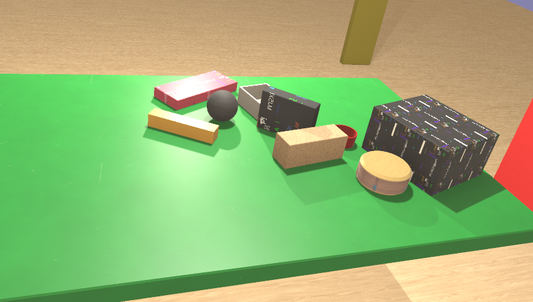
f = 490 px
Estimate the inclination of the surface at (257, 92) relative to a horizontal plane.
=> 90 deg
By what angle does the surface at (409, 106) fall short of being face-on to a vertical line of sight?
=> 0 deg
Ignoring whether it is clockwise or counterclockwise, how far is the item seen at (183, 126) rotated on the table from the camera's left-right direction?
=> 15 deg
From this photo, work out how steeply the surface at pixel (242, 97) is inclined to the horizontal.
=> 90 deg
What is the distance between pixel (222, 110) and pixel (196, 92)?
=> 10.3 cm
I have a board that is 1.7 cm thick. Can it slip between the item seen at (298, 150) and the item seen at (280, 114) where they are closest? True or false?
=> false
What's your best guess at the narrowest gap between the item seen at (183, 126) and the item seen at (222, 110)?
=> 3.4 cm
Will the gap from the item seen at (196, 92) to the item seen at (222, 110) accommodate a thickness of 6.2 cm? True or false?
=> false
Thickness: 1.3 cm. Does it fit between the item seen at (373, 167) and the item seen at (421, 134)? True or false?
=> false
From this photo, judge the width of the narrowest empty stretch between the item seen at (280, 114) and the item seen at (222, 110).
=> 3.9 cm
